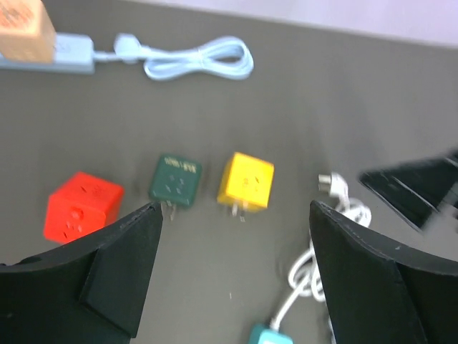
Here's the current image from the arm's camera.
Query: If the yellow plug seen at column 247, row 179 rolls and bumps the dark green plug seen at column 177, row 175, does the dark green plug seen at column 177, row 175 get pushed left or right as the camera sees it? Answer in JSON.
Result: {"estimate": "left"}
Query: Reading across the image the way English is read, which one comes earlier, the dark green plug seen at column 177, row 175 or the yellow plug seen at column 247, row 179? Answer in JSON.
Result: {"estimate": "the dark green plug"}
